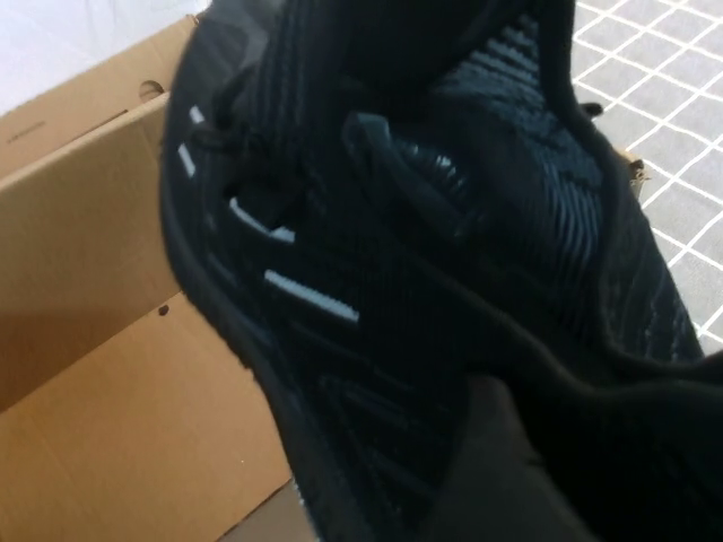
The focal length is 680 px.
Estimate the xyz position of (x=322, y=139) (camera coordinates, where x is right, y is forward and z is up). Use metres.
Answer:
(-0.006, 0.120, 0.026)

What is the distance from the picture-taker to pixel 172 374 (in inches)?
15.68

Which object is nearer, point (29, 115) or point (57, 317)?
point (57, 317)

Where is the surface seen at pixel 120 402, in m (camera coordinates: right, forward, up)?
(-0.134, 0.390, -0.066)

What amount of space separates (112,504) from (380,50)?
1.022ft

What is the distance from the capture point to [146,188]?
37.8 centimetres

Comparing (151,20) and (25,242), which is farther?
(151,20)

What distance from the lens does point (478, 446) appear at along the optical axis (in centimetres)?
8.6

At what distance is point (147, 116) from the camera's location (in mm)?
357

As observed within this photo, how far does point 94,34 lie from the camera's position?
0.520 meters

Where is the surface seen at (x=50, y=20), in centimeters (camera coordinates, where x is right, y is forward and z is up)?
(-22.0, 49.5, 19.0)

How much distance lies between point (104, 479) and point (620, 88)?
0.456 meters

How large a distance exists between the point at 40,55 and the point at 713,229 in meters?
0.477

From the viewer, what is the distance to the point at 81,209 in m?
0.358

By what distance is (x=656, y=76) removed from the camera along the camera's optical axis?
21.26 inches

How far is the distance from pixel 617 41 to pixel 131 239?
1.409ft

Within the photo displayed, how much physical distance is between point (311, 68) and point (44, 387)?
347mm

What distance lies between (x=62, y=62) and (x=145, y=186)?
205 millimetres

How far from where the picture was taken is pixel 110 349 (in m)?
0.413

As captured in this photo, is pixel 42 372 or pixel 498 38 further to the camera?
pixel 42 372

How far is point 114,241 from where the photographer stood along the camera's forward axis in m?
0.382

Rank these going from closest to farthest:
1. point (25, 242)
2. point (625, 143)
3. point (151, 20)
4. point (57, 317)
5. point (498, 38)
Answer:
1. point (498, 38)
2. point (25, 242)
3. point (57, 317)
4. point (625, 143)
5. point (151, 20)

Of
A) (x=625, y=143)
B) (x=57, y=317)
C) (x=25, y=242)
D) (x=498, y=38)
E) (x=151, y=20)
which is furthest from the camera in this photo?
(x=151, y=20)
